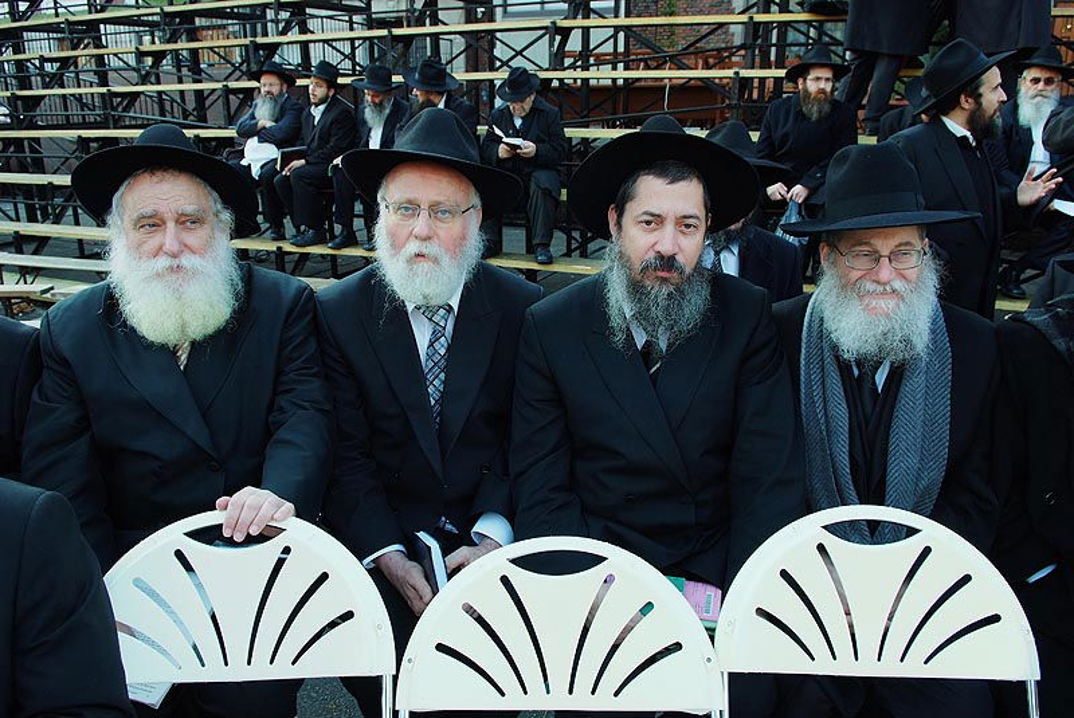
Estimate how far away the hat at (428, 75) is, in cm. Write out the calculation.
Edges: (404, 75), (459, 82)
Real size ~ 35.6 cm
Size in the image = sqrt((459 - 404)**2 + (82 - 75)**2) = 55 px
Focal length ~ 780 px
Depth = focal length * real size / size in the image = 780 * 35.6 / 55 = 504.9 cm
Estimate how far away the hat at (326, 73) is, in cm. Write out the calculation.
Edges: (310, 71), (338, 84)
Real size ~ 20.0 cm
Size in the image = sqrt((338 - 310)**2 + (84 - 71)**2) = 31 px
Depth = focal length * real size / size in the image = 780 * 20.0 / 31 = 503.2 cm
